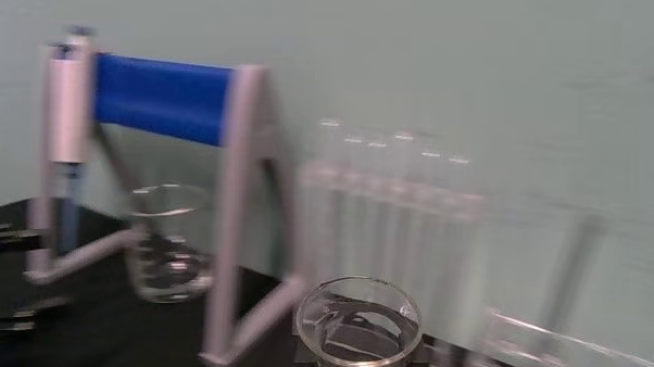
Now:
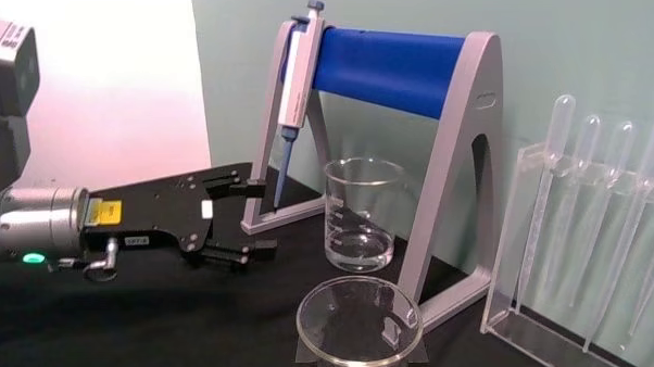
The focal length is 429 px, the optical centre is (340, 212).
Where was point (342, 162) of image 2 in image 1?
[145, 190]
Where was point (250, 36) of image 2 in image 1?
[9, 54]
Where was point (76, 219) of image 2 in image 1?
out of view
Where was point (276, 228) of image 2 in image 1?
[77, 271]
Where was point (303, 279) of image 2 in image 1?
[113, 323]
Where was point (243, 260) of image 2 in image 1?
[25, 325]
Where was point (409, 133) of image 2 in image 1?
[208, 155]
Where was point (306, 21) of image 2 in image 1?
[70, 47]
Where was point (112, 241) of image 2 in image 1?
out of view
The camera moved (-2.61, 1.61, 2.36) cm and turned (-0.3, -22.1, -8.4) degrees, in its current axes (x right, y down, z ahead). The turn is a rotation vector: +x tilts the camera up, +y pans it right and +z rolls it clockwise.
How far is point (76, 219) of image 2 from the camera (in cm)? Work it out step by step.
In image 1: out of view, so can't triangulate
Estimated depth ≈ 31.7 cm
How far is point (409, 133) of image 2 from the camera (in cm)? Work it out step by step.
In image 1: (208, 155)
Lens distortion: small
Corrected for the turn = (208, 155) rotated by (0.3, 22.1, 8.4) degrees = (386, 149)
Shift in x = 386 - 409 = -23 px
Pixels from centre = 386 - 340 = 46 px
Depth = (focal length · move right - pixels from centre · move ahead) / shift = (429 · (-2.61) - 46 · 2.36) / (-23) = (-1119.69 - 108.56) / (-23) = -1228.25 / (-23) = 53.4 cm
